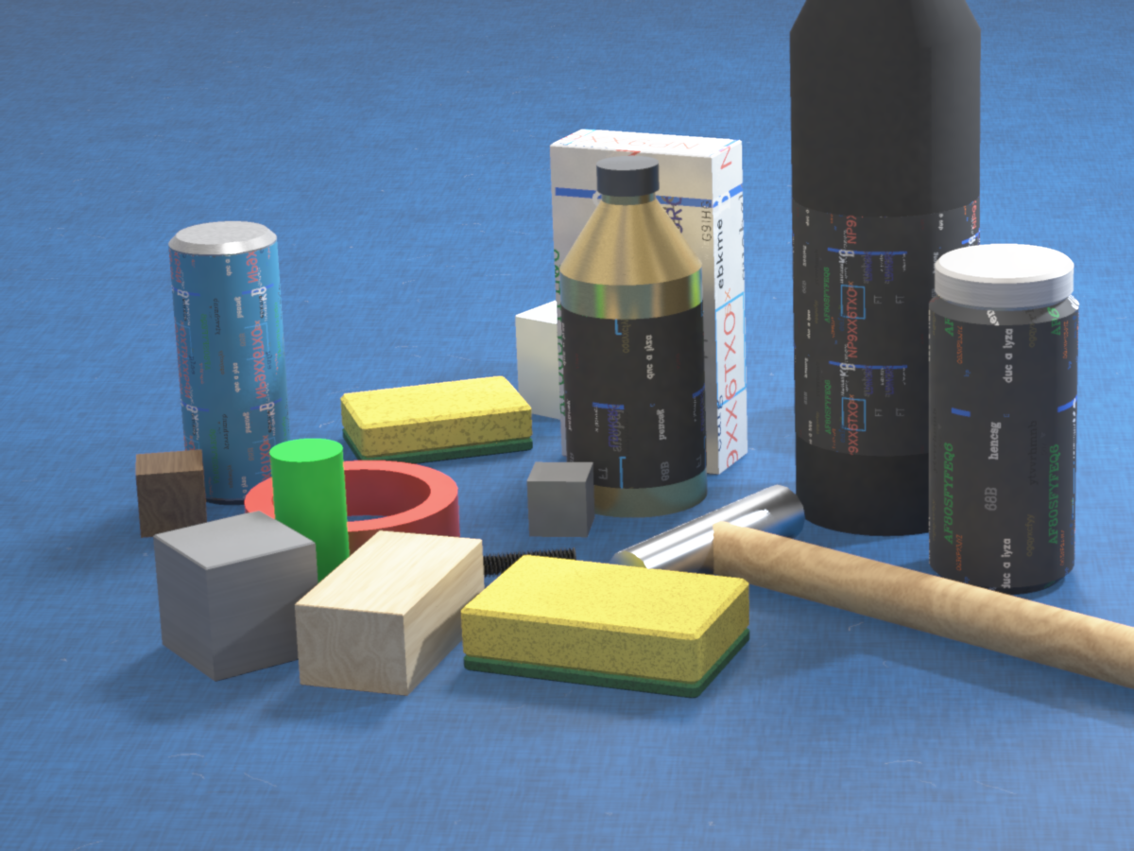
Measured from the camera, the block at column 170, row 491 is 1.5 meters away.
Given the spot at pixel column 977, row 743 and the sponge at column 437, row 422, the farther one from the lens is the sponge at column 437, row 422.
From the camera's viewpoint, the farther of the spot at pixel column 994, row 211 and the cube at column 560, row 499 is the spot at pixel column 994, row 211.
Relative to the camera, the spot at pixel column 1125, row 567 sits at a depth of 1.4 meters.
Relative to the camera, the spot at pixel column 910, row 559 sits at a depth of 1.4 meters.
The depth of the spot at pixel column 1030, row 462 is 1.3 meters.
